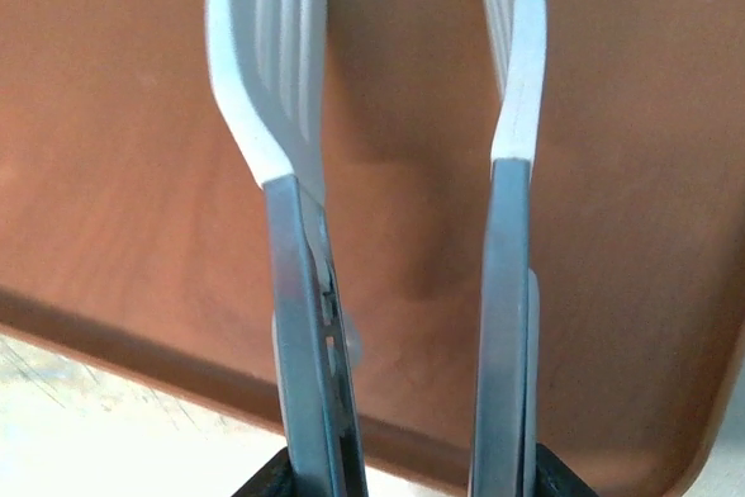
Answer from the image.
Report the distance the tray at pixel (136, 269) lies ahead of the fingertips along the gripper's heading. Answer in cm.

7 cm

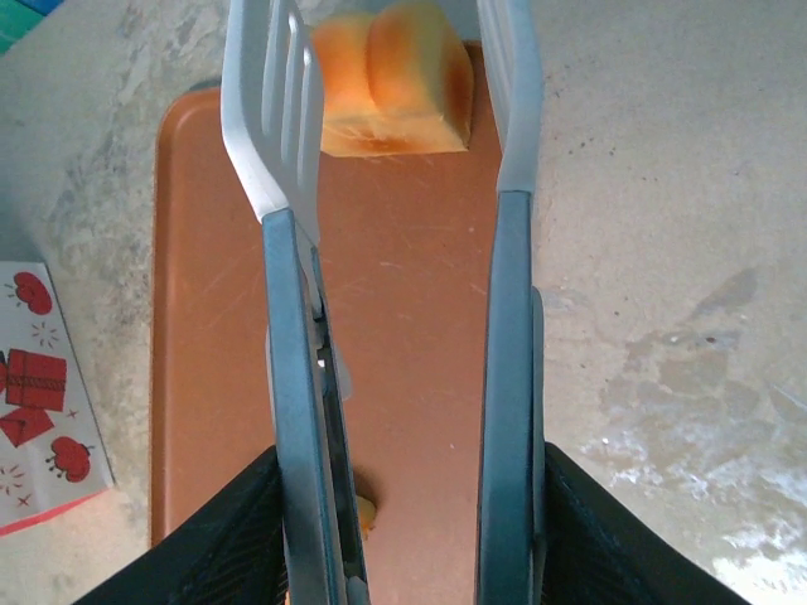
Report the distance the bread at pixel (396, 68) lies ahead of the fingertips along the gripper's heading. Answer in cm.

16 cm

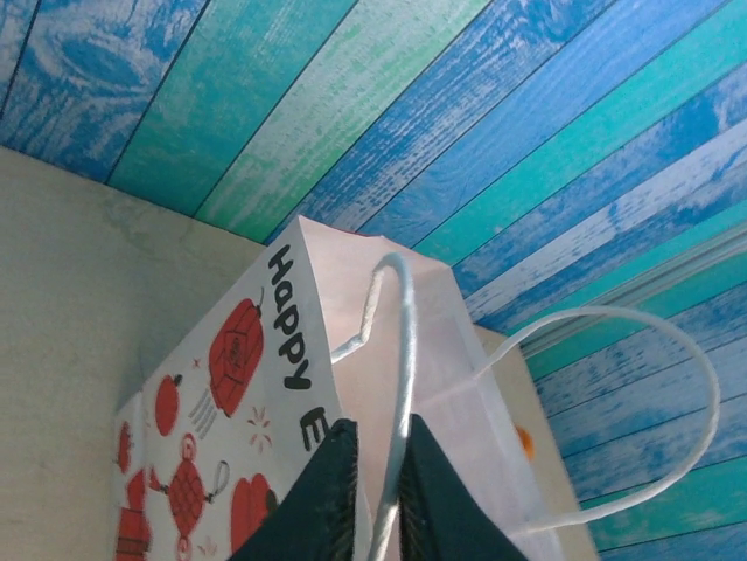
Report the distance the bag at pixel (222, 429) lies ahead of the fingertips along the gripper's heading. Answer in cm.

10 cm

